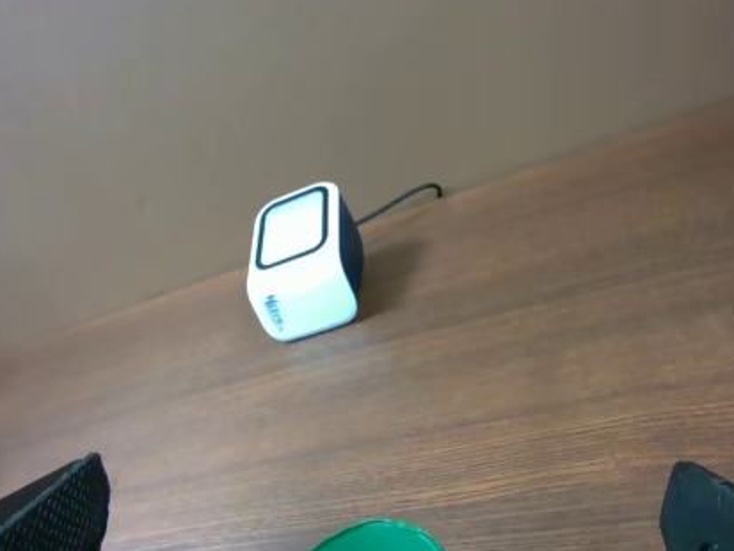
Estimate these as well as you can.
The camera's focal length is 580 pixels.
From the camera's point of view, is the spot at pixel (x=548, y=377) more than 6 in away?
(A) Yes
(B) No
(A)
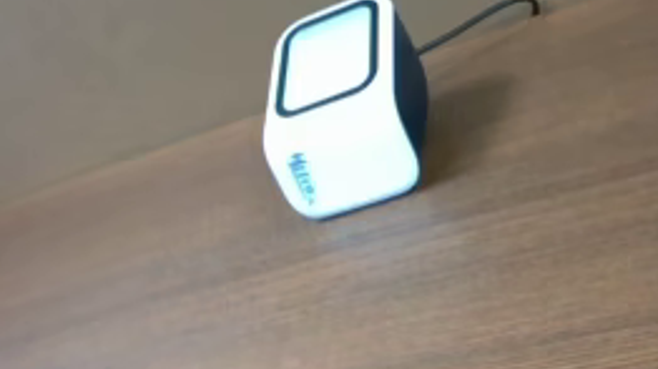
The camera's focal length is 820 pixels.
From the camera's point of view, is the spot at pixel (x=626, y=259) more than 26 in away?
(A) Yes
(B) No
(B)
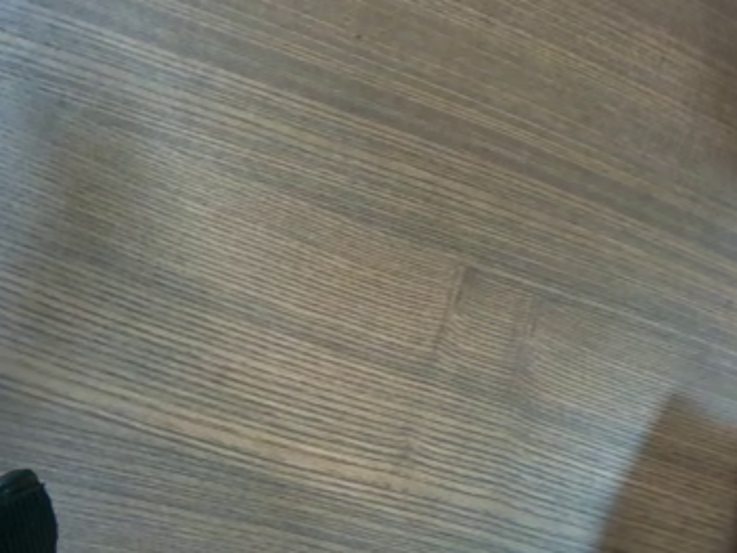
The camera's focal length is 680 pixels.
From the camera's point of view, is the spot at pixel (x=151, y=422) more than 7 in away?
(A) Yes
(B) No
(A)
